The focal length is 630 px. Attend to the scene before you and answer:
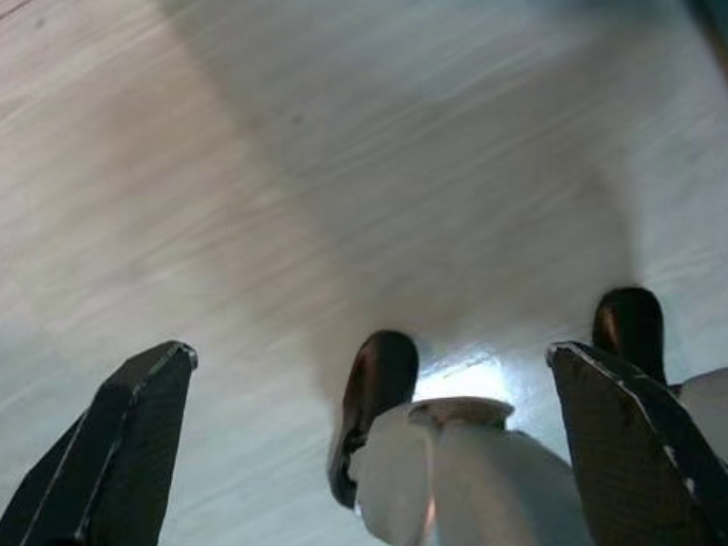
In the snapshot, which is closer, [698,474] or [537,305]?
[698,474]

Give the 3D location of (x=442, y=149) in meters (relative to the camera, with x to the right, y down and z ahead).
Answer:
(0.079, -0.125, 0.636)

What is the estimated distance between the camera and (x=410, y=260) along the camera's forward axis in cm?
63.8

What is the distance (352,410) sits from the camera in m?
0.574

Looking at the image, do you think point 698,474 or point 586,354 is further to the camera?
point 586,354

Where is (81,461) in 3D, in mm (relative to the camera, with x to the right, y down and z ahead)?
(-34, 23, 74)

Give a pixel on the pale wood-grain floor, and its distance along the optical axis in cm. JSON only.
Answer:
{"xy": [217, 162], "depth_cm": 62.0}

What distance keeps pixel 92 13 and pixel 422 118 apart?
1.147 ft

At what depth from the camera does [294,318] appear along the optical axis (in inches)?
25.01

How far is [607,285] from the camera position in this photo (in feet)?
2.130

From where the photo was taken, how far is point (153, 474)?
3.43 inches

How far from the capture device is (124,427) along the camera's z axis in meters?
0.079

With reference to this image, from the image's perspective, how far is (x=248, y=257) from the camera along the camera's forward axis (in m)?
0.633

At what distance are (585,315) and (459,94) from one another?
0.258 meters

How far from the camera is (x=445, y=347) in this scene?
641 mm

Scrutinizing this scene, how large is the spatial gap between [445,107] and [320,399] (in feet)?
1.057

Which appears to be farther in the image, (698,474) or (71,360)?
(71,360)

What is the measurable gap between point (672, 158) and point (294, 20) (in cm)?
40.7
